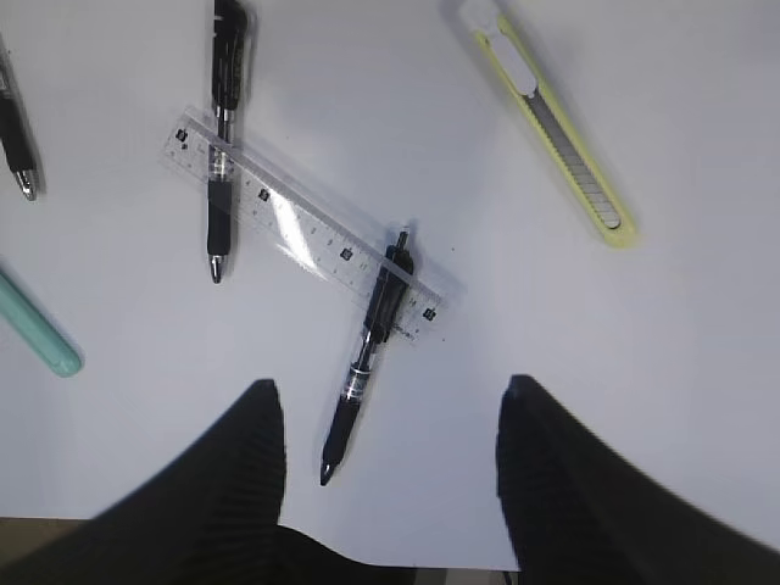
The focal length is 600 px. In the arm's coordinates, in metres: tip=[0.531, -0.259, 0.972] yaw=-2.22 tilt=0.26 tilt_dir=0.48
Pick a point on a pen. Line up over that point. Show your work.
Pen: pixel (388, 289)
Going straight down, the gripper lands at: (467, 210)
Gap right in the picture ~ -0.036 m
Gap up in the picture ~ -0.037 m
Picture right, in the arm's axes = (cos(yaw), sin(yaw)) = (cos(-2.22), sin(-2.22)) = (-0.605, -0.797)
Picture up, in the arm's axes = (-sin(yaw), cos(yaw)) = (0.797, -0.605)
Move = gap right * picture right + gap up * picture up = -0.036 * (-0.605, -0.797) + (-0.037) * (0.797, -0.605) = (-0.008, 0.051) m
Goal = tip + move = (0.531, -0.259) + (-0.008, 0.051) = (0.523, -0.208) m
Length of the move = sqrt((-0.008)**2 + 0.051**2) = 0.052 m
Already lined up (within 0.02 m)? 0.052 >= 0.02, so no
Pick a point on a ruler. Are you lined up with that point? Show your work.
Ruler: pixel (272, 204)
Going straight down, the gripper lands at: (467, 210)
Gap right in the picture ~ -0.095 m
Gap up in the picture ~ 0.001 m
Picture right, in the arm's axes = (cos(yaw), sin(yaw)) = (cos(-2.22), sin(-2.22)) = (-0.605, -0.797)
Picture up, in the arm's axes = (-sin(yaw), cos(yaw)) = (0.797, -0.605)
Move = gap right * picture right + gap up * picture up = -0.095 * (-0.605, -0.797) + 0.001 * (0.797, -0.605) = (0.058, 0.075) m
Goal = tip + move = (0.531, -0.259) + (0.058, 0.075) = (0.589, -0.184) m
Length of the move = sqrt(0.058**2 + 0.075**2) = 0.095 m
Lined up (within 0.02 m)? 0.095 >= 0.02, so no
